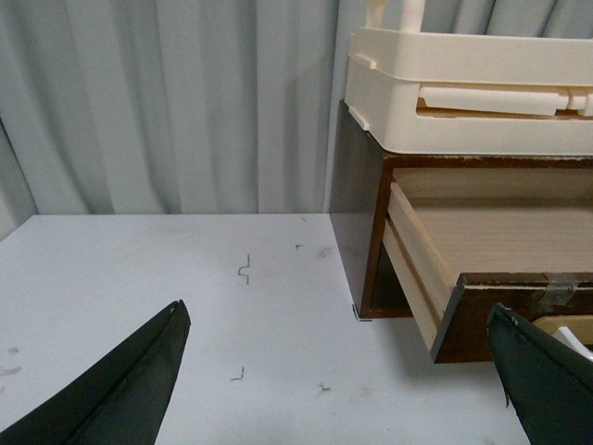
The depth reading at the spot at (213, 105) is 59 centimeters.
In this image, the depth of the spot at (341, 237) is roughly 58 centimeters.
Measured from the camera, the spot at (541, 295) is 23 centimeters away.
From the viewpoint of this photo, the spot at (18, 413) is 35 centimeters away.
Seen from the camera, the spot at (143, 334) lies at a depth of 8 centimeters.
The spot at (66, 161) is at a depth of 63 centimeters.
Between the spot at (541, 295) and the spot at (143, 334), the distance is 24 centimeters.
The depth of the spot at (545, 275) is 23 centimeters.
